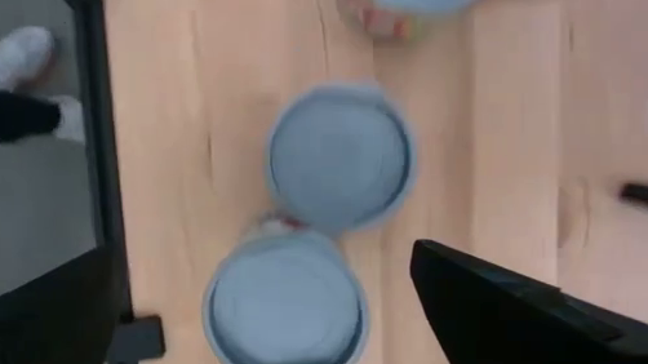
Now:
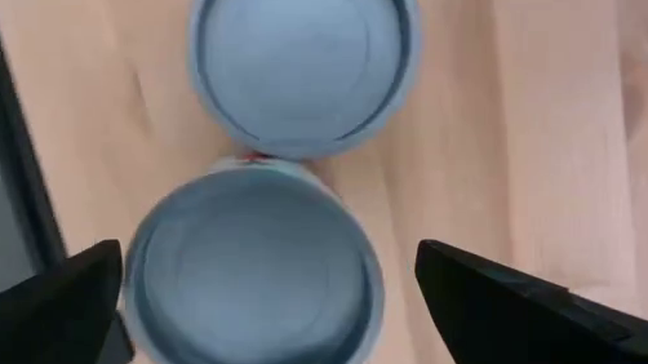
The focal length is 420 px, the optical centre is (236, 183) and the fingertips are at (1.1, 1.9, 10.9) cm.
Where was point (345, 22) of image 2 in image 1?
[367, 145]
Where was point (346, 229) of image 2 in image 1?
[351, 283]
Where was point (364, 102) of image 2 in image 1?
[375, 198]
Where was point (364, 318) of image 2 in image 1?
[353, 345]
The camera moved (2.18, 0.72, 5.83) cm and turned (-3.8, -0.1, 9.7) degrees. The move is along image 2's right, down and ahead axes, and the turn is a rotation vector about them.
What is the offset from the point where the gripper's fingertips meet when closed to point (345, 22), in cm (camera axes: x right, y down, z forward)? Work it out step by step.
In image 1: (367, 145)
Lens distortion: small
Without the rotation = (367, 145) rotated by (3.8, 0.1, -9.7) degrees = (358, 95)
Parallax in y = 95 − 22 = 73 px
Pixels from centre = 95 − 183 = -88 px
Depth = (focal length × move down − pixels from centre × move ahead) / parallax = (420 × 0.72 − (-88) × 5.83) / 73 = (302.4 − (-513.04)) / 73 = 815.44 / 73 = 11.2 cm
Right of the camera = (x − centre x) × depth / focal length = (345 − 236) × 11.2 / 420 = 2.9 cm
Down from the camera = (y − centre y) × depth / focal length = (22 − 183) × 11.2 / 420 = -4.3 cm
From the fingertips = (right, down, depth) − fingertips = (2.9, -4.3, 11.2) − (1.1, 1.9, 10.9) = (1.8, -6.2, 0.3) cm
Between the fingers? no
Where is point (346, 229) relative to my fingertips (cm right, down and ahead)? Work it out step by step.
In image 1: (351, 283)
Lens distortion: small
Without the rotation = (351, 283) rotated by (3.8, 0.1, -9.7) degrees = (363, 234)
Parallax in x = 363 − 346 = 17 px
Pixels from centre = 363 − 236 = 127 px
Depth = (focal length × move right − pixels from centre × move ahead) / parallax = (420 × 2.18 − 127 × 5.83) / 17 = (915.6 − 740.41) / 17 = 175.19 / 17 = 10.3 cm
Right of the camera = (x − centre x) × depth / focal length = (346 − 236) × 10.3 / 420 = 2.7 cm
Down from the camera = (y − centre y) × depth / focal length = (229 − 183) × 10.3 / 420 = 1.1 cm
From the fingertips = (right, down, depth) − fingertips = (2.7, 1.1, 10.3) − (1.1, 1.9, 10.9) = (1.6, -0.8, -0.6) cm
Between the fingers? yes
